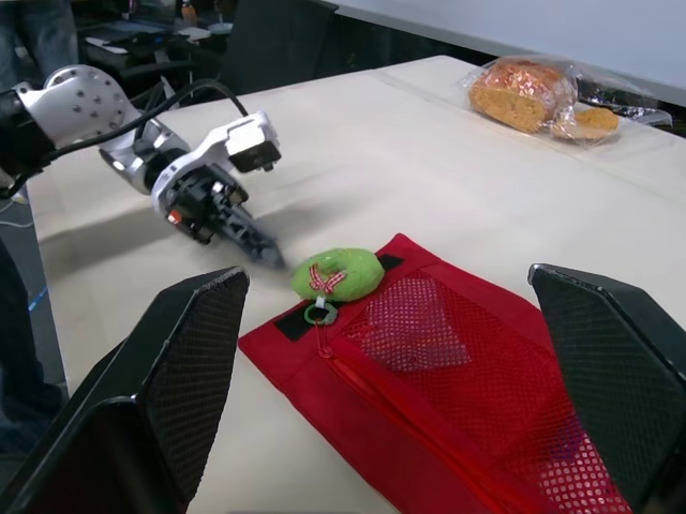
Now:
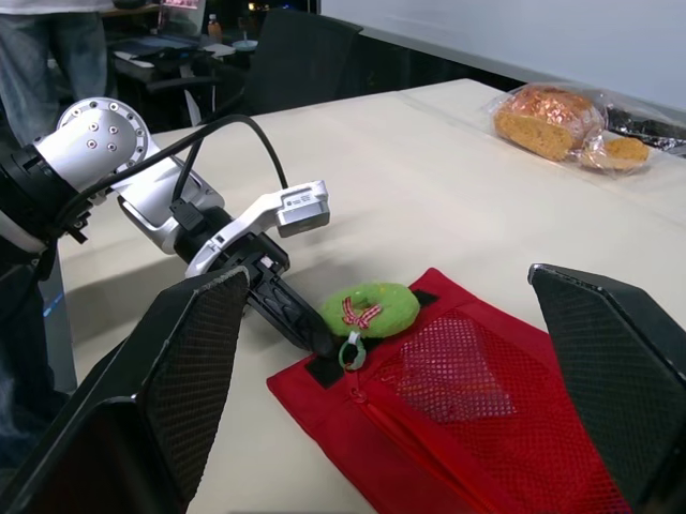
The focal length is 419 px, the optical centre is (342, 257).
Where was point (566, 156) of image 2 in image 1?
[539, 128]
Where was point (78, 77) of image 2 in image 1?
[48, 64]
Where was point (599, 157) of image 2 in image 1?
[570, 128]
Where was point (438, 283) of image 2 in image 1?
[405, 247]
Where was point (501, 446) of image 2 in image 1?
[456, 390]
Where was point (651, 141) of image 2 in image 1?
[621, 111]
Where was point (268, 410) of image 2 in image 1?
[239, 368]
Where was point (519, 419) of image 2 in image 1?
[474, 366]
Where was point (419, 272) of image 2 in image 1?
[387, 238]
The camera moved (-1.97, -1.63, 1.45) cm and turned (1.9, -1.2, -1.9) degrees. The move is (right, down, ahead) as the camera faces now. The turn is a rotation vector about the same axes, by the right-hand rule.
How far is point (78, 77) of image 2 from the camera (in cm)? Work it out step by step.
In image 1: (48, 64)
Lens distortion: small
With the camera's turn undone = (48, 64) rotated by (-1.9, 1.2, 1.9) degrees = (71, 74)
Disparity in x = 71 - 78 = -7 px, too small to triangulate
Depth by eye ≈ 110.6 cm
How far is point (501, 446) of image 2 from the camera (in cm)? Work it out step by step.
In image 1: (456, 390)
Lens distortion: small
With the camera's turn undone = (456, 390) rotated by (-1.9, 1.2, 1.9) degrees = (462, 410)
Disparity in x = 462 - 501 = -39 px
Pixels from centre = 462 - 342 = 120 px
Depth = (focal length · move right - pixels from centre · move ahead) / disparity = (419 · (-1.97) - 120 · 1.45) / (-39) = (-825.43 - 174) / (-39) = -999.43 / (-39) = 25.6 cm
